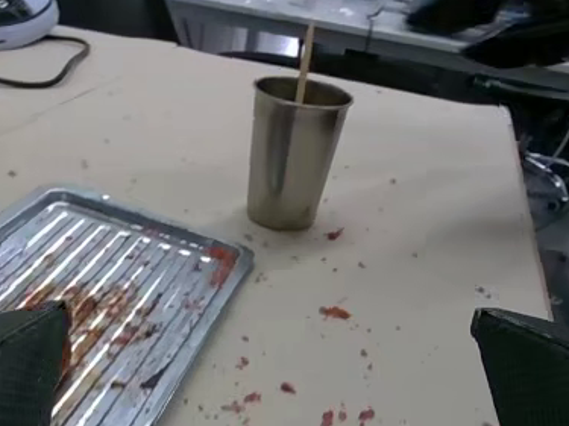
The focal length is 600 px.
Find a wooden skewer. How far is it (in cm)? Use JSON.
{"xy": [301, 85], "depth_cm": 38.7}
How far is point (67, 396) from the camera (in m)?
0.252
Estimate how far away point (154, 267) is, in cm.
34.1
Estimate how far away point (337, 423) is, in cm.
26.3
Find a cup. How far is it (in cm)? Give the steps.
Location: (295, 135)
Opposite edges: (250, 151), (332, 157)
Apparent span = √((332 - 250)² + (157 - 151)²) = 82 px
Actual span ≈ 5.2 cm
Depth = focal length × actual span / apparent span = 600 × 5.2 / 82 = 38.0 cm
